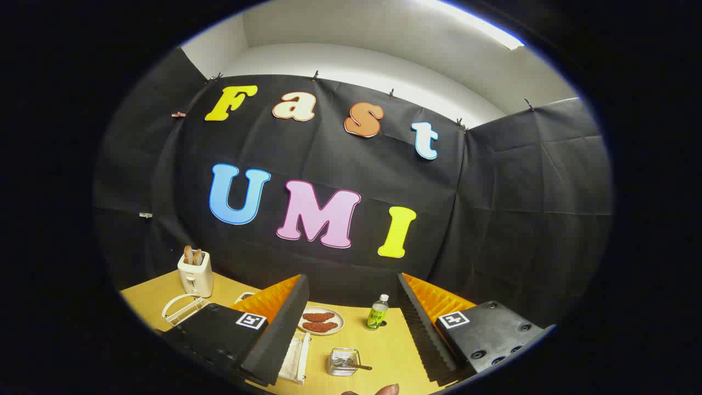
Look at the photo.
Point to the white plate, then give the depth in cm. column 321, row 321, 54 cm
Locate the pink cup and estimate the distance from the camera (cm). This image doesn't seem to have a pink cup in it.
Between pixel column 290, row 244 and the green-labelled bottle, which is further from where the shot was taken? pixel column 290, row 244
